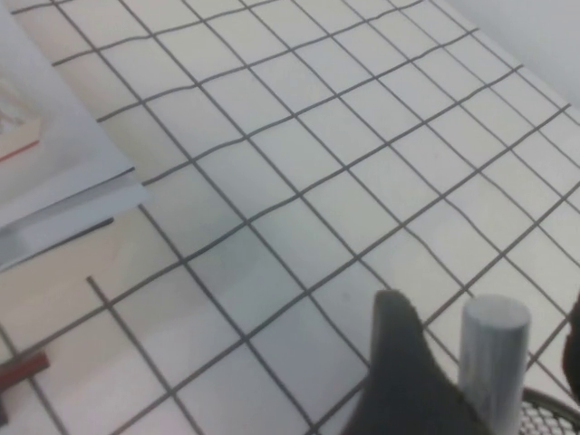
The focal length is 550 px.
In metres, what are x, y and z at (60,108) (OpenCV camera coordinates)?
(-0.109, -0.057, 0.271)

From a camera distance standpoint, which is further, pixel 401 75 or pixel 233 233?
pixel 401 75

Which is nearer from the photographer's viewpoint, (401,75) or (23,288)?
(23,288)

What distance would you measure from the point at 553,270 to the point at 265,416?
0.208m

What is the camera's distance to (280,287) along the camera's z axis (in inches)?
11.17

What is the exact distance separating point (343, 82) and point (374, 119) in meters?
0.040

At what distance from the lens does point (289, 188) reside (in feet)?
1.068

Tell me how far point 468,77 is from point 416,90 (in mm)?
58

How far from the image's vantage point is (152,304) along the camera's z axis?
0.263m

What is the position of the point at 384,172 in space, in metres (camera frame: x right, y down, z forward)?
(0.066, -0.033, 0.356)

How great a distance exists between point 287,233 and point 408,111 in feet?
0.515

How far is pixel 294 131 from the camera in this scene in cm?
35.5

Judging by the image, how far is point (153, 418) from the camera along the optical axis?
0.232 meters

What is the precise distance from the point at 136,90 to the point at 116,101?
1.6 centimetres

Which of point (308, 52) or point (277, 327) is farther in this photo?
point (308, 52)

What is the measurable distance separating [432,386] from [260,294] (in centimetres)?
20.9

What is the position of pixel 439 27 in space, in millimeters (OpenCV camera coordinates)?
(135, -170, 478)

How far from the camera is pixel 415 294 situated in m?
0.304

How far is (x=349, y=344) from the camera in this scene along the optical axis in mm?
276

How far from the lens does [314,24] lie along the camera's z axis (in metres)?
0.433

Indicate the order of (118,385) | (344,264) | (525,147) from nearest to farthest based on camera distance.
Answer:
(118,385) < (344,264) < (525,147)

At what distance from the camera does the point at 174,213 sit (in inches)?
11.65

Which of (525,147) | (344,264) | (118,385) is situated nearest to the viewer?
(118,385)
